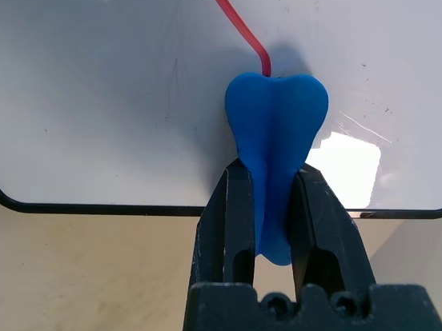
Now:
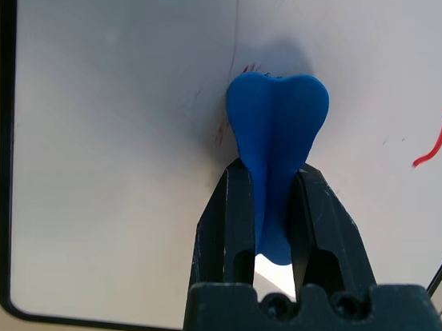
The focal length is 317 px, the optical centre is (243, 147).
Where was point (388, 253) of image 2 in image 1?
[431, 65]
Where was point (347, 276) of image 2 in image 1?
on the gripper
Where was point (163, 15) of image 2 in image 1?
out of view
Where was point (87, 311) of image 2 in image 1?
[80, 189]
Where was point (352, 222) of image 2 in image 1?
on the gripper
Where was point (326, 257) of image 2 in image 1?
on the gripper
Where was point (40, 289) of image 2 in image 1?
[20, 163]
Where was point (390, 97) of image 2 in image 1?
out of view
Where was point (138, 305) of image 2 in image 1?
[134, 175]
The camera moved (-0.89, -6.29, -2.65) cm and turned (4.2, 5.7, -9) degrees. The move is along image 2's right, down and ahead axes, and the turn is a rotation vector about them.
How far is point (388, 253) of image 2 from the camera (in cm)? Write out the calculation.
In image 1: (431, 65)
Lens distortion: small
Corrected for the turn = (431, 65) rotated by (-4.2, -5.7, 9) degrees = (397, 119)
Parallax in y = 119 - 253 = -134 px
Pixels from centre = 119 - 147 = -28 px
Depth = (focal length × move down - pixels from centre × move ahead) / parallax = (317 × (-6.29) - (-28) × (-2.65)) / (-134) = (-1993.93 - 74.2) / (-134) = -2068.13 / (-134) = 15.4 cm
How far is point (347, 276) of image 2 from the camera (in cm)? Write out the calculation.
In image 1: it moves with the camera, so can't triangulate
Depth by eye ≈ 7.5 cm
